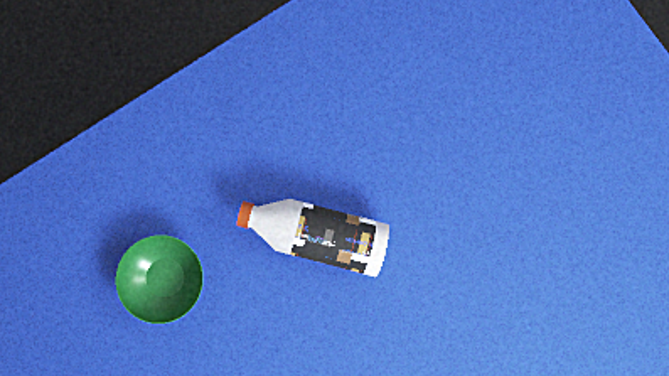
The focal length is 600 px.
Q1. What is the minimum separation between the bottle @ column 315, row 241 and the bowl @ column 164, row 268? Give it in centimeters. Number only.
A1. 5.6

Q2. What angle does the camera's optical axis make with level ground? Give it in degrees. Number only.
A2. 83

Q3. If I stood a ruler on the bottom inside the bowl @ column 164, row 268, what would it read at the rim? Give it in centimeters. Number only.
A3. 3.0

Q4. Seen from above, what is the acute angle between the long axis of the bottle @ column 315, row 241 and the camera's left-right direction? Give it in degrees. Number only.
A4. 14

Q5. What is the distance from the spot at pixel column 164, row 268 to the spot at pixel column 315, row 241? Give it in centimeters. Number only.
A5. 19.1

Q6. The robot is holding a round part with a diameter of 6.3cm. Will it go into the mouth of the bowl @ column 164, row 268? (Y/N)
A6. Y

